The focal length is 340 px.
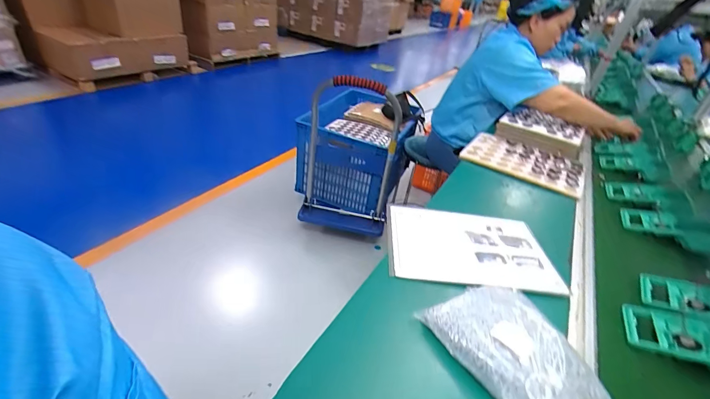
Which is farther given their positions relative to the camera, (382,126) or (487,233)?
(382,126)

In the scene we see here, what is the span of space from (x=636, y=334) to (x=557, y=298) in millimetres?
112

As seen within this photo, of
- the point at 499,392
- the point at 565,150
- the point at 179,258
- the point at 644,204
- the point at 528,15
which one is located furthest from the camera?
the point at 179,258

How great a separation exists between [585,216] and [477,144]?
364 millimetres

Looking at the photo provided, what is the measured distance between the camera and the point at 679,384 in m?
0.502

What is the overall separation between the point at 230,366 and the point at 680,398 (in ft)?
5.638

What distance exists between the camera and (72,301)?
175mm

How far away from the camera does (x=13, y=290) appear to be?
15.9cm

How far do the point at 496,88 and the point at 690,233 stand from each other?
29.52 inches

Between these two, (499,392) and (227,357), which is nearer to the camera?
(499,392)

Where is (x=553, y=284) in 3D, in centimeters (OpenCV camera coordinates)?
(34.2, 14.7, 58.8)

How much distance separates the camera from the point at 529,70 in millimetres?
1212

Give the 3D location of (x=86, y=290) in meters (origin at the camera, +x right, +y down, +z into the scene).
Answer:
(-0.146, 0.050, 0.186)

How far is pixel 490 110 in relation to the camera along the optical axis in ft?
4.289

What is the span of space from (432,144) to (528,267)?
0.961m

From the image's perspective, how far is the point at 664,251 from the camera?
0.744 meters

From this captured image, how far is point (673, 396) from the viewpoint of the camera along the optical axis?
19.76 inches

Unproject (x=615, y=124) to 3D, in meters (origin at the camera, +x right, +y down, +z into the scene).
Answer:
(0.879, -0.254, 1.151)

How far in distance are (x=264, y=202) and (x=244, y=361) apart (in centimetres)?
85.1

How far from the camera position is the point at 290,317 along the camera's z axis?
1.772 meters

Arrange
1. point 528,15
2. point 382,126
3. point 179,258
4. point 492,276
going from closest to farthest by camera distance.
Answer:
point 492,276, point 528,15, point 382,126, point 179,258

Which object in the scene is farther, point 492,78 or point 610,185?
point 492,78

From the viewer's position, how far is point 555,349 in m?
0.436
